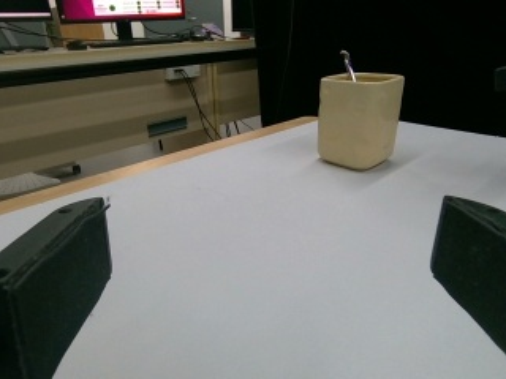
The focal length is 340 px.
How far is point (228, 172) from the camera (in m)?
0.452
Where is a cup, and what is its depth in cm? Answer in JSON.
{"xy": [359, 108], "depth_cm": 40.0}
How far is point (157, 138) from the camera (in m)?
1.626
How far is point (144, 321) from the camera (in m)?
0.224
